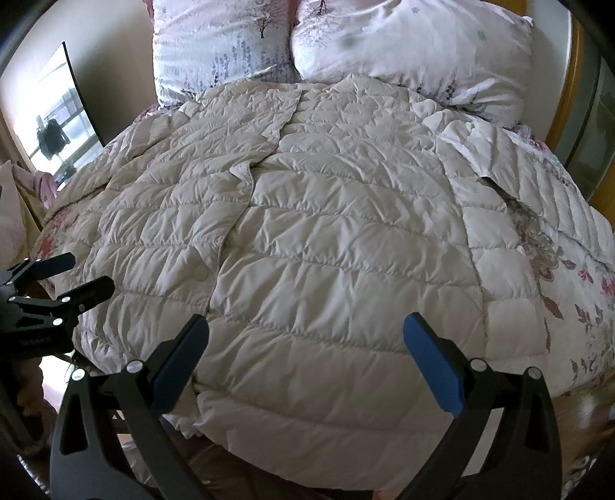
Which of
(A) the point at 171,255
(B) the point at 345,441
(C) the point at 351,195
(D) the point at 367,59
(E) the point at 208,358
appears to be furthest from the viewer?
(D) the point at 367,59

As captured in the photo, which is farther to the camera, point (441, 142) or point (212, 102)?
point (212, 102)

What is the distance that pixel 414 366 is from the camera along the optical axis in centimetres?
12.0

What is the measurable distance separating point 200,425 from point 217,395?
0.03 m

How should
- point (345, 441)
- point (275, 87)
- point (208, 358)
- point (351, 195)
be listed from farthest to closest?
point (275, 87), point (351, 195), point (208, 358), point (345, 441)

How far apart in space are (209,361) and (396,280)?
5.23 inches

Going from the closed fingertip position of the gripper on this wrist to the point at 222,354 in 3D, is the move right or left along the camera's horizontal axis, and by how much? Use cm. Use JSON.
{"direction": "left", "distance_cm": 5.3}

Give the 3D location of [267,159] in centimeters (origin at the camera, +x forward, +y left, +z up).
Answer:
(23.3, 4.2, 9.5)

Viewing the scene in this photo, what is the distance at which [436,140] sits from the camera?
0.858ft

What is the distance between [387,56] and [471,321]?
0.44 metres

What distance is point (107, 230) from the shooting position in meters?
0.19

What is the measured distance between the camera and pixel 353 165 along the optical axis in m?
0.22

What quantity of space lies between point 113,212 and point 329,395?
282 millimetres

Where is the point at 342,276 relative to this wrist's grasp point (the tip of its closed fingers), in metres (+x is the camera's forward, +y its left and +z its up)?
(0.026, -0.022, 0.019)

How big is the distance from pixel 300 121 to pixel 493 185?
26.9 cm

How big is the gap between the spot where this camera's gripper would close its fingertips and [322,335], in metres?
0.02

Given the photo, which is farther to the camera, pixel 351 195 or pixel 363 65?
pixel 363 65

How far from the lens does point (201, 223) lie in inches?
7.07

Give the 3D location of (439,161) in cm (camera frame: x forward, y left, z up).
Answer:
(23.3, -15.4, 10.5)

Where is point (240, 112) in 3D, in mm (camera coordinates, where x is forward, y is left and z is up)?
(328, 110, 226)

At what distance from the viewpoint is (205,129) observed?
305 mm

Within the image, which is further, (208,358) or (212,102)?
(212,102)

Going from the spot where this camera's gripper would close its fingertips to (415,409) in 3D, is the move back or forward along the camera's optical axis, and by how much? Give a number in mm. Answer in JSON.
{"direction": "back", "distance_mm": 23}

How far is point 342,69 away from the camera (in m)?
0.35

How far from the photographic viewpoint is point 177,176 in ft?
0.79

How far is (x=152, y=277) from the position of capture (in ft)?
0.52

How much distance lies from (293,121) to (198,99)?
251mm
